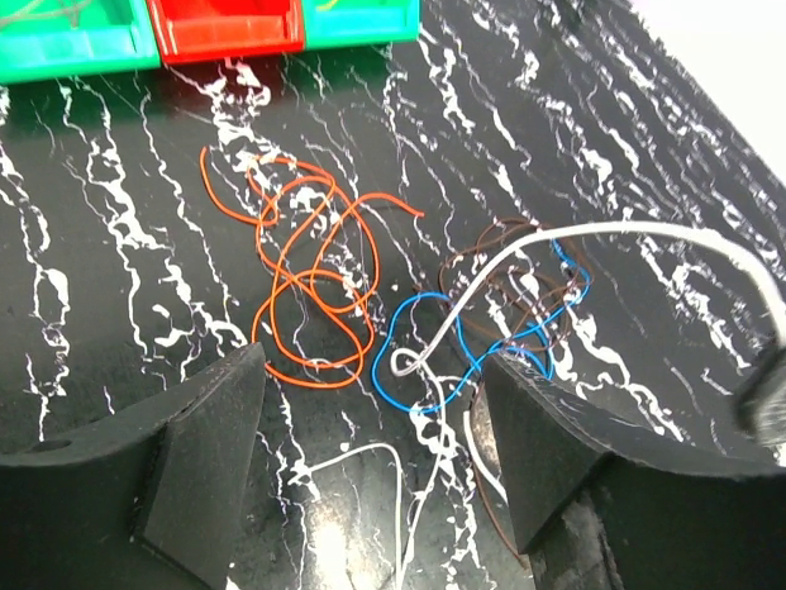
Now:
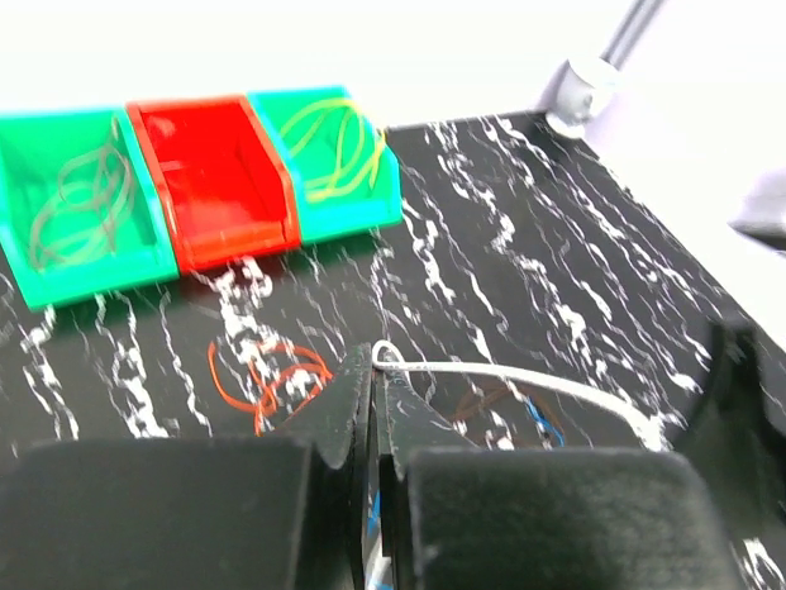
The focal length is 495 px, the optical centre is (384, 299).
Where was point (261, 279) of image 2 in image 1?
[258, 88]
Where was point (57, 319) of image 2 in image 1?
[12, 104]
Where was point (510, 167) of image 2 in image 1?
[535, 4]
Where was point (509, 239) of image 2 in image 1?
[533, 77]
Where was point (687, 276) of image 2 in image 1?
[717, 135]
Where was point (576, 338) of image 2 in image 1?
[603, 183]
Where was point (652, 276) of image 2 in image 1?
[682, 131]
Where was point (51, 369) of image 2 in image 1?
[10, 161]
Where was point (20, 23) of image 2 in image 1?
out of view
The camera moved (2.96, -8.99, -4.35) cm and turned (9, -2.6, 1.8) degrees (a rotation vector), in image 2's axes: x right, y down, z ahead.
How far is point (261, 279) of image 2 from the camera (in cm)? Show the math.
In image 1: (258, 88)
Lens distortion: small
Corrected for the turn = (258, 88) rotated by (-9, 2.6, -1.8) degrees = (282, 180)
Shift in y = 180 - 279 = -99 px
Pixels from centre = 180 - 299 = -119 px
Depth = (focal length * move down - pixels from centre * move ahead) / shift = (495 * (-8.99) - (-119) * (-4.35)) / (-99) = (-4450.05 - 517.65) / (-99) = -4967.7 / (-99) = 50.2 cm
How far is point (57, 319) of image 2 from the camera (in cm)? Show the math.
In image 1: (12, 104)
Lens distortion: small
Corrected for the turn = (12, 104) rotated by (-9, 2.6, -1.8) degrees = (57, 204)
Shift in y = 204 - 319 = -115 px
Pixels from centre = 204 - 299 = -95 px
Depth = (focal length * move down - pixels from centre * move ahead) / shift = (495 * (-8.99) - (-95) * (-4.35)) / (-115) = (-4450.05 - 413.25) / (-115) = -4863.3 / (-115) = 42.3 cm
